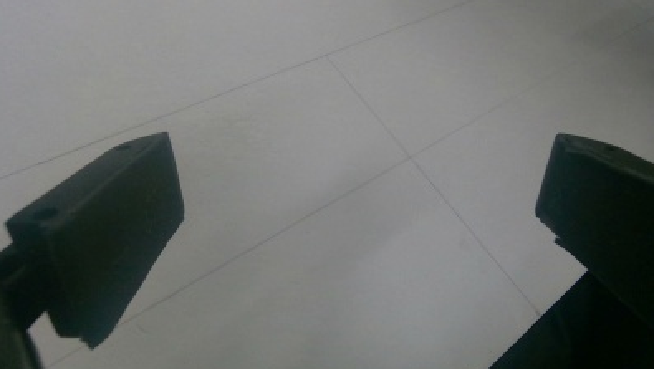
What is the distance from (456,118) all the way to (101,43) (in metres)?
0.229

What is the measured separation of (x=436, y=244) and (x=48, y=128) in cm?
21.5

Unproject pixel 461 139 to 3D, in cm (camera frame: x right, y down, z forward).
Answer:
(8.6, -2.9, 22.7)

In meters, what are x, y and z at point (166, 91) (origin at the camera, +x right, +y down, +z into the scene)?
(-0.095, -0.055, 0.213)

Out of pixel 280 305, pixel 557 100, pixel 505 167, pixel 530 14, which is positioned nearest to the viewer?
pixel 280 305

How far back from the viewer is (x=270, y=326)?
0.536 feet

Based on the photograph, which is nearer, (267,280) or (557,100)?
(267,280)

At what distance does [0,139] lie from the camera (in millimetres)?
186

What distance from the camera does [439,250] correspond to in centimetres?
19.1

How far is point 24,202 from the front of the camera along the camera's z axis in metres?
0.173

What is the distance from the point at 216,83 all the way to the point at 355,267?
138 millimetres

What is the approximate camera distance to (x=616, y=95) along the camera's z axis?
0.877ft

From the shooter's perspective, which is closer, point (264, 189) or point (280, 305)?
point (280, 305)

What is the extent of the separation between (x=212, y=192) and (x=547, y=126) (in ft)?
0.731

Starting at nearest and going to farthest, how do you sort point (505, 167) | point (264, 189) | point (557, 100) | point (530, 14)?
1. point (264, 189)
2. point (505, 167)
3. point (557, 100)
4. point (530, 14)

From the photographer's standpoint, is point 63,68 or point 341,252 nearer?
point 341,252

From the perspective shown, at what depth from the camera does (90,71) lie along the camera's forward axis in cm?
21.2

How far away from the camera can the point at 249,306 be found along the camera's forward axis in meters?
0.166

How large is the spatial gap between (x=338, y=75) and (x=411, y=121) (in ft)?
0.188

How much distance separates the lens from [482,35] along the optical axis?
0.277m

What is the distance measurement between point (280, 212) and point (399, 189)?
0.069 m

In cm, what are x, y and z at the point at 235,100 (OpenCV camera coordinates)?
(-5.5, -5.1, 21.7)

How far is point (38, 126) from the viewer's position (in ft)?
0.631
